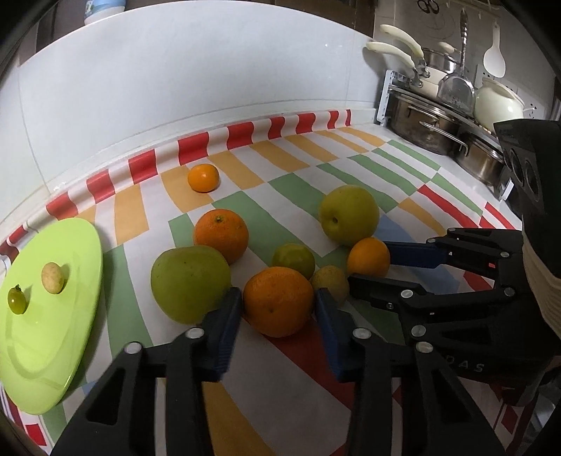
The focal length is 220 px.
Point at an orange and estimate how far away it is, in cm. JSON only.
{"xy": [277, 295], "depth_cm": 10.6}
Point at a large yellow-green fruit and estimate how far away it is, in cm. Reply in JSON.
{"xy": [189, 279], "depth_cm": 10.4}
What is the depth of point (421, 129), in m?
0.380
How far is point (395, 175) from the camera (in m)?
0.279
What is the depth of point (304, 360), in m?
0.113
